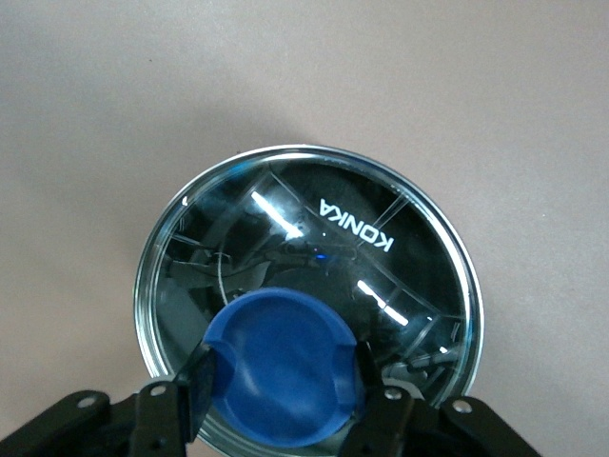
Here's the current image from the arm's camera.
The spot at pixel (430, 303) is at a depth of 18.3 cm.
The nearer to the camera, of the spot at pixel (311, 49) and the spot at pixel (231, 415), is the spot at pixel (231, 415).
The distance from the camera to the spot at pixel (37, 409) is 31.1 cm.
